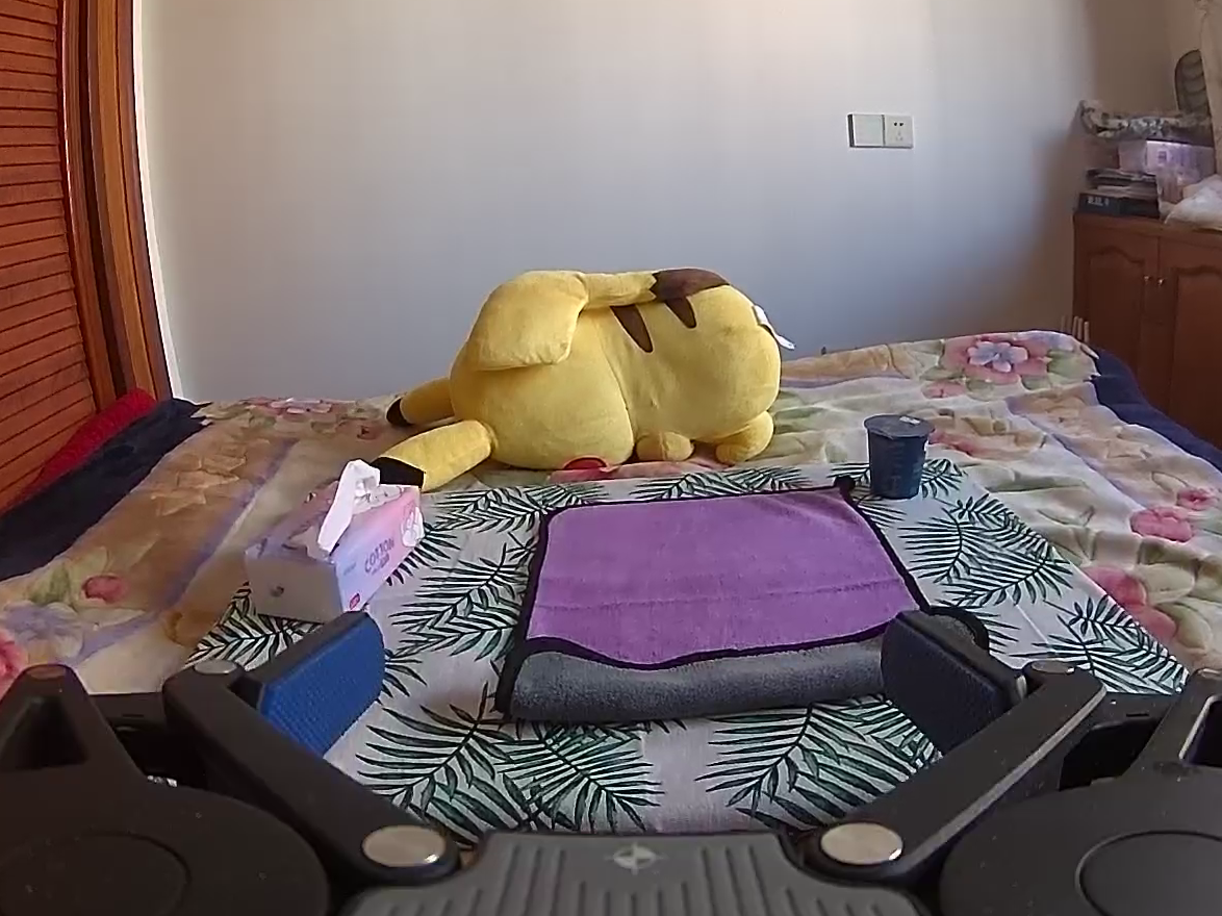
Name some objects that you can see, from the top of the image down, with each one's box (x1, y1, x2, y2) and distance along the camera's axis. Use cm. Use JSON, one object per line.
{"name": "yellow plush toy", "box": [377, 270, 781, 489], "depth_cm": 82.7}
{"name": "red cloth", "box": [25, 389, 158, 494], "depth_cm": 88.9}
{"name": "dark blue cup", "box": [864, 414, 934, 499], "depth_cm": 67.7}
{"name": "leaf print cloth", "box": [193, 457, 1183, 840], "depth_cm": 40.4}
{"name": "tissue box", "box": [245, 483, 424, 624], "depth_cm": 51.8}
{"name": "purple towel", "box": [500, 487, 924, 721], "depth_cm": 53.2}

